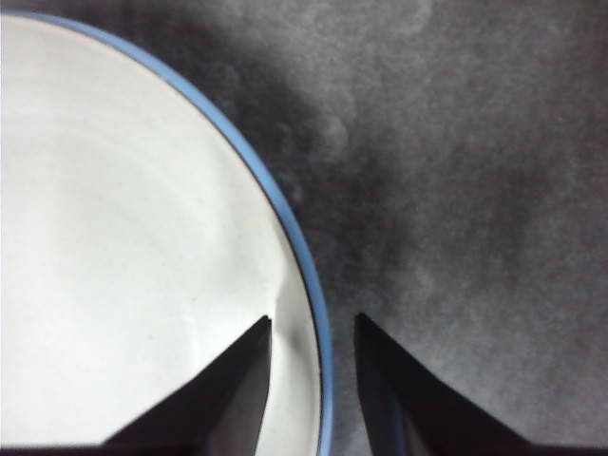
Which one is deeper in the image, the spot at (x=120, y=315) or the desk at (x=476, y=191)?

the spot at (x=120, y=315)

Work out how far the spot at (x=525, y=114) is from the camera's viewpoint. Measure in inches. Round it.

5in

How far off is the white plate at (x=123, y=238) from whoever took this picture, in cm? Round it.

14cm

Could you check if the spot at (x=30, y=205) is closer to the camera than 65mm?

no

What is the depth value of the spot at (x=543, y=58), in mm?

115mm

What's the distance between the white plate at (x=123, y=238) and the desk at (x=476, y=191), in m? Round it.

0.11m

